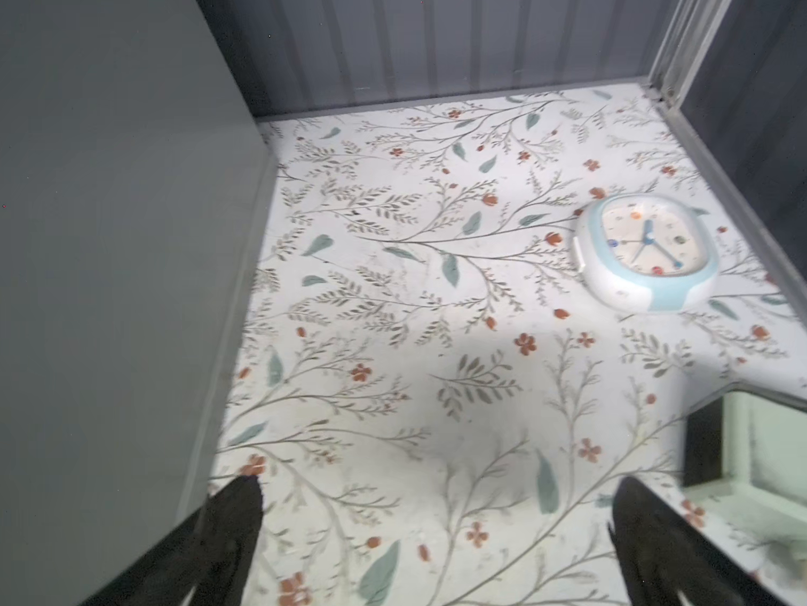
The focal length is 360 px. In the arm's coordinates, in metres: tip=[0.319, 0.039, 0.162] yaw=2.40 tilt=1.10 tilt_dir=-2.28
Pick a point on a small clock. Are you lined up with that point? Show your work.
Small clock: pixel (645, 251)
Going straight down, the gripper lands at: (450, 539)
Offset right in the image: about 0.160 m
Offset up in the image: about 0.173 m
Image right, in the arm's axes = (cos(yaw), sin(yaw)) = (cos(2.40), sin(2.40)) = (-0.737, 0.675)
Image up, in the arm's axes = (-sin(yaw), cos(yaw)) = (-0.675, -0.737)
Move = offset right * image right + offset up * image up = 0.160 * (-0.737, 0.675) + 0.173 * (-0.675, -0.737) = (-0.235, -0.020) m
Target = tip + move = (0.319, 0.039) + (-0.235, -0.020) = (0.084, 0.019) m
Length of the move = sqrt((-0.235)^2 + (-0.020)^2) = 0.236 m
Lined up (within 0.02 m)? 0.236 >= 0.02, so no
